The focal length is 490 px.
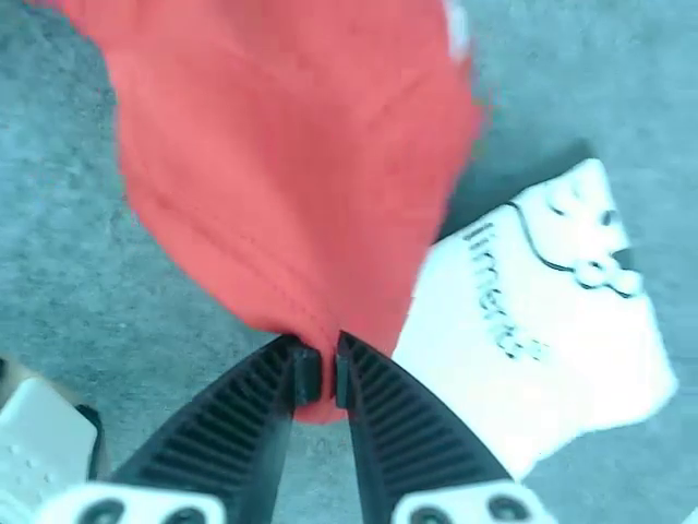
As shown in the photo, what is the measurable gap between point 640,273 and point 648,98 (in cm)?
12.0

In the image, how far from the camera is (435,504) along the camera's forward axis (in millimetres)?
72

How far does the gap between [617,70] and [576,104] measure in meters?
0.04

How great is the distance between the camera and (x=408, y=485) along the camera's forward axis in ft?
0.27

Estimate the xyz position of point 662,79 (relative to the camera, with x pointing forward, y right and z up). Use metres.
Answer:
(0.317, 0.195, 0.118)

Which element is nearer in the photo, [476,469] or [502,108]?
[476,469]

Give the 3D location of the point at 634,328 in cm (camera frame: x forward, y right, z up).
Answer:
(28.8, 16.0, -3.8)

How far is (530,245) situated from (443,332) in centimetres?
6.8

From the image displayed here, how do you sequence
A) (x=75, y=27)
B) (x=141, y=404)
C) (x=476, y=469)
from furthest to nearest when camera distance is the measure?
(x=141, y=404) > (x=75, y=27) > (x=476, y=469)

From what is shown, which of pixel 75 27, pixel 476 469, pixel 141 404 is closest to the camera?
pixel 476 469

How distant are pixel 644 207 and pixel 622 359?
115 millimetres

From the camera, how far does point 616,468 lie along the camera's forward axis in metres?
0.39

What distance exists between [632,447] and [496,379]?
0.21 m

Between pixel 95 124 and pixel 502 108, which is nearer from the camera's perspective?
pixel 95 124

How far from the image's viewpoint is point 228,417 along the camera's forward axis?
0.10 metres

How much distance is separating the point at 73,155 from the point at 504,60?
0.23 meters

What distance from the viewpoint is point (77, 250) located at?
23.6cm

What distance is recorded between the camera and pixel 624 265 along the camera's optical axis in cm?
28.1

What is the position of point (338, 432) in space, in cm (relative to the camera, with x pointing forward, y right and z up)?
(30.5, -1.3, -10.5)

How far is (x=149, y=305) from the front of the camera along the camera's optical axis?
0.828 feet

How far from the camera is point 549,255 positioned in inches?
10.52

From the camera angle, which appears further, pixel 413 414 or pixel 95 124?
pixel 95 124

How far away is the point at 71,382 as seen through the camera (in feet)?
0.81
